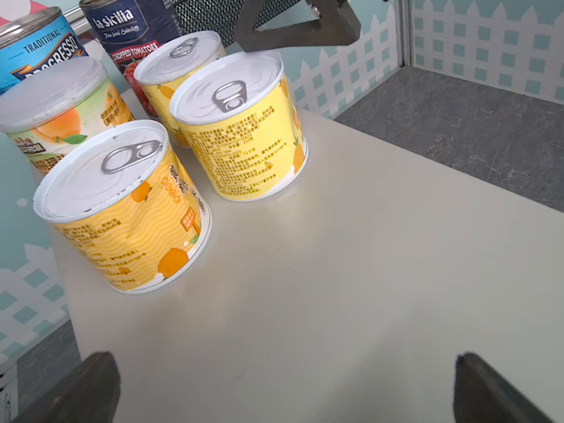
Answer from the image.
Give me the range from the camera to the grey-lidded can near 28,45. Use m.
Somewhere near 0.248m.
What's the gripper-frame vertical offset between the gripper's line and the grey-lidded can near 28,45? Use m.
Moving 0.059m up aligns it.
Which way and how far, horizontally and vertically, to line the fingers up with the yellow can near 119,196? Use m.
Go 0.075m left and 0.010m up.
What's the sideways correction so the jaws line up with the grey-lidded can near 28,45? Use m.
Estimate: 0.183m left.
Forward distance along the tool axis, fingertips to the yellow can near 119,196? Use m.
Approx. 0.080m.
